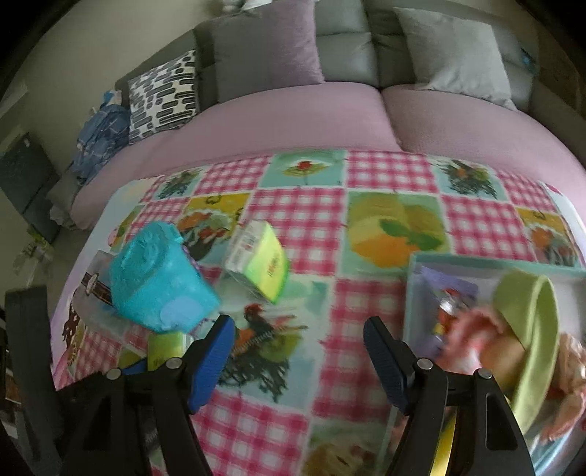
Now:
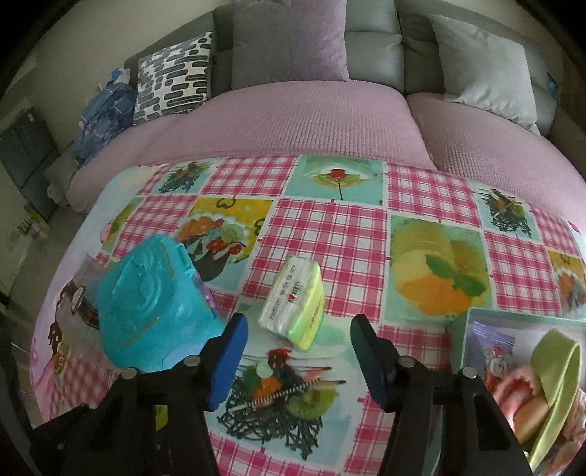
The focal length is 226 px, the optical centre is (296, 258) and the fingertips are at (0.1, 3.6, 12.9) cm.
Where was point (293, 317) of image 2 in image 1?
[249, 260]
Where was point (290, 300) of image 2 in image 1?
[247, 249]
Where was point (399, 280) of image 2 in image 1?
[354, 242]
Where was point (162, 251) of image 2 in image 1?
[158, 229]
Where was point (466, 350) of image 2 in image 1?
[415, 290]
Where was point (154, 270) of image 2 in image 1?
[153, 241]
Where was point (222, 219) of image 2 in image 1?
[210, 212]
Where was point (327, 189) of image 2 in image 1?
[294, 178]
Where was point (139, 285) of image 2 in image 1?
[142, 252]
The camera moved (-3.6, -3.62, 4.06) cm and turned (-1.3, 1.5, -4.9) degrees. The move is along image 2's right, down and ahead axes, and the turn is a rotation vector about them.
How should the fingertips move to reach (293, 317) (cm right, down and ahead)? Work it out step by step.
In image 1: (249, 260)
Lens distortion: small
With the camera's turn undone = (249, 260) rotated by (1.3, -1.5, 4.9) degrees = (243, 251)
Disparity in y = 251 - 317 = -66 px
Pixels from centre = 251 - 258 = -7 px
Depth = (focal length * move down - pixels from centre * move ahead) / disparity = (226 * (-3.62) - (-7) * 4.06) / (-66) = (-818.12 - (-28.42)) / (-66) = -789.7 / (-66) = 12.0 cm
Right of the camera = (x - centre x) * depth / focal length = (293 - 296) * 12.0 / 226 = -0.2 cm
Down from the camera = (y - centre y) * depth / focal length = (317 - 258) * 12.0 / 226 = 3.1 cm
Offset = (right, down, depth) - fingertips = (-0.2, 3.1, 12.0) - (0.1, 3.6, 12.9) = (-0.3, -0.5, -0.9) cm
Would the fingertips close on that exact spot? yes
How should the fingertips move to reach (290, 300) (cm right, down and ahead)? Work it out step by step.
In image 1: (247, 249)
Lens distortion: small
With the camera's turn undone = (247, 249) rotated by (1.3, -1.5, 4.9) degrees = (242, 239)
Disparity in y = 239 - 300 = -61 px
Pixels from centre = 239 - 258 = -19 px
Depth = (focal length * move down - pixels from centre * move ahead) / disparity = (226 * (-3.62) - (-19) * 4.06) / (-61) = (-818.12 - (-77.14)) / (-61) = -740.98 / (-61) = 12.1 cm
Right of the camera = (x - centre x) * depth / focal length = (290 - 296) * 12.1 / 226 = -0.3 cm
Down from the camera = (y - centre y) * depth / focal length = (300 - 258) * 12.1 / 226 = 2.2 cm
Offset = (right, down, depth) - fingertips = (-0.3, 2.2, 12.1) - (0.1, 3.6, 12.9) = (-0.4, -1.4, -0.8) cm
Would the fingertips close on that exact spot? maybe
